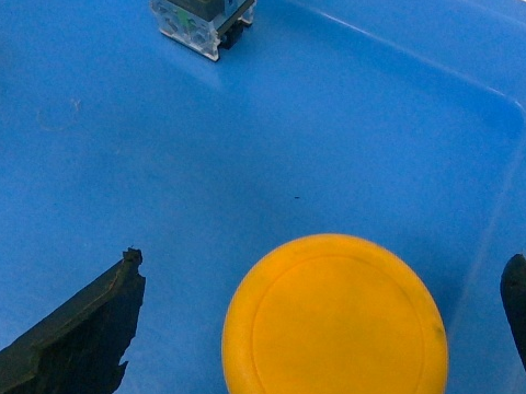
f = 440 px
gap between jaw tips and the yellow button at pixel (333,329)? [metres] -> 0.027
